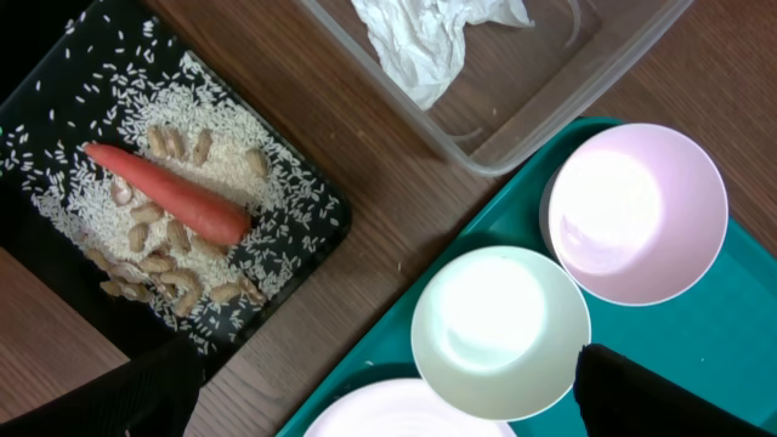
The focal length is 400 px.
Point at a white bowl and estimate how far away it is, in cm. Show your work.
Position in the image: (500, 335)
Endpoints: (467, 411), (533, 251)
Apparent span = √((533 − 467)² + (411 − 251)²) = 173 px
Real span ≈ 11.8 cm
Distance from the camera = focal length × real span / apparent span = 400 × 11.8 / 173 = 27.3 cm
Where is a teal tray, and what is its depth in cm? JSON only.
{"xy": [699, 338], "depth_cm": 30.8}
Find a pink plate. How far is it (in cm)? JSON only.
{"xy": [395, 408], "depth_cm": 30.5}
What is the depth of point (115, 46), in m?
0.291
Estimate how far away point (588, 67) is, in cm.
27.8
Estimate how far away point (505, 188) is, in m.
0.291
